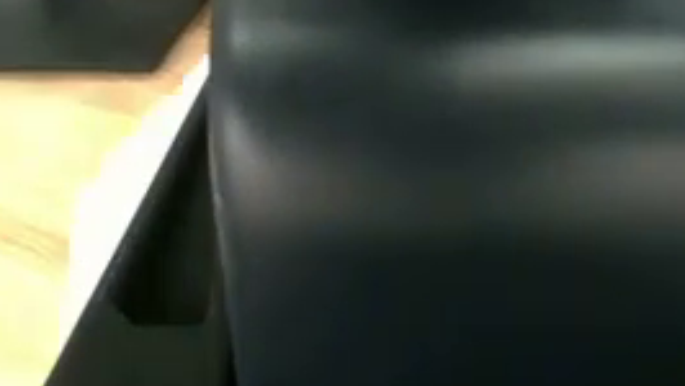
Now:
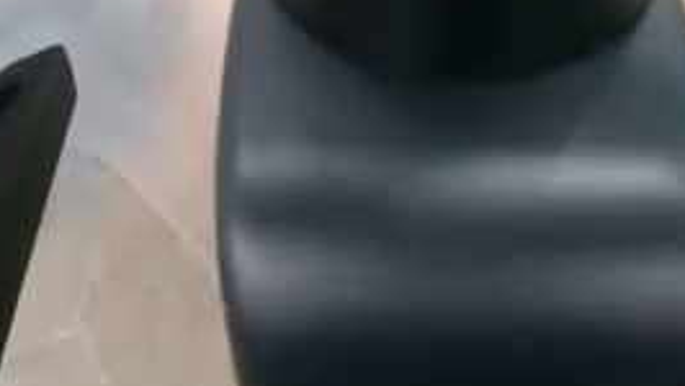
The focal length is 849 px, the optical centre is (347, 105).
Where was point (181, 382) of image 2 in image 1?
hidden
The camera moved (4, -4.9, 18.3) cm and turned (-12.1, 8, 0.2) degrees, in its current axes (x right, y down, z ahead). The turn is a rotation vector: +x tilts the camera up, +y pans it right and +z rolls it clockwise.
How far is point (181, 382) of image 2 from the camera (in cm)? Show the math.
Same point in image 1: hidden, so can't triangulate
Depth ≈ 15.0 cm
